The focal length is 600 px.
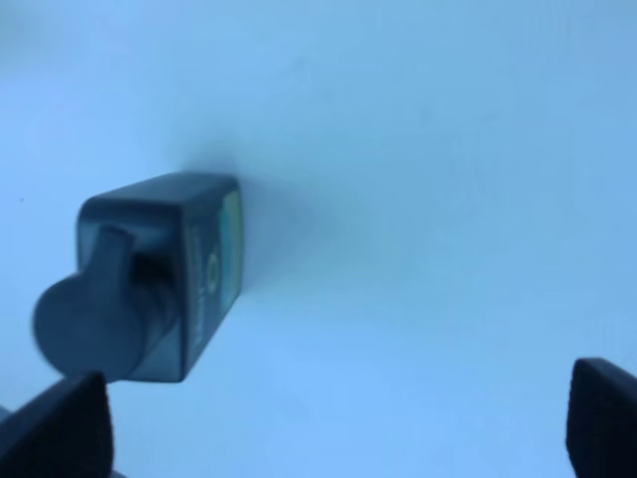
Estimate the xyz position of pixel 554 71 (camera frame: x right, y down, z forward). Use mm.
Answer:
(108, -78, 276)

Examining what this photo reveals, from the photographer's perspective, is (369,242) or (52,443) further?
(369,242)

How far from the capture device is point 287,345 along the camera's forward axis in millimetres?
310

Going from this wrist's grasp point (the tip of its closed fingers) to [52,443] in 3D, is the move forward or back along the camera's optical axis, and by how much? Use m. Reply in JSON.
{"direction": "back", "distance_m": 0.021}

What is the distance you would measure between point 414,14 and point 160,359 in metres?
0.187

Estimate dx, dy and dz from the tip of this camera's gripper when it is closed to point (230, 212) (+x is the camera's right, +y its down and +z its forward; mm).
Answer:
(-44, -45, 154)

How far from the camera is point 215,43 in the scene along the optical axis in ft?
0.927

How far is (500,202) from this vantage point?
0.288 m

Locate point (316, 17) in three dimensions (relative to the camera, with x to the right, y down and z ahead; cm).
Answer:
(-0.1, -10.4, 27.8)

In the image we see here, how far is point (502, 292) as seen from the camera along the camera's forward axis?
296mm

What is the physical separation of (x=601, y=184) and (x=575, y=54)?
6.1cm

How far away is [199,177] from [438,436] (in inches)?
7.06

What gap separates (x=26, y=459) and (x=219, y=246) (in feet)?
0.544

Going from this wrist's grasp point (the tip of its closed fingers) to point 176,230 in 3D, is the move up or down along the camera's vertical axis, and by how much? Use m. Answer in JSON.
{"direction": "up", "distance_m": 0.035}

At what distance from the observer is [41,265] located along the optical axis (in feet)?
1.012

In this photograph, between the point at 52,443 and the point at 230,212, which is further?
the point at 230,212

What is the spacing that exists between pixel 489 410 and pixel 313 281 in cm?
11.2

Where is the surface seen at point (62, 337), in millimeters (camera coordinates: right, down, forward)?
(-75, 27, 177)

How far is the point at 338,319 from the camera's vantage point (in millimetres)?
305

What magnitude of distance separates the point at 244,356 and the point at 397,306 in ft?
0.274

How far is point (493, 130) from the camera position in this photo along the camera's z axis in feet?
0.930

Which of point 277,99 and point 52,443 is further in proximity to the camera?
point 277,99

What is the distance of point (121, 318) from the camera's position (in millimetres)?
175

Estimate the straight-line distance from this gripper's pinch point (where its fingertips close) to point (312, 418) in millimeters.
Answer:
206

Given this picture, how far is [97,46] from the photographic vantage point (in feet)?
0.937
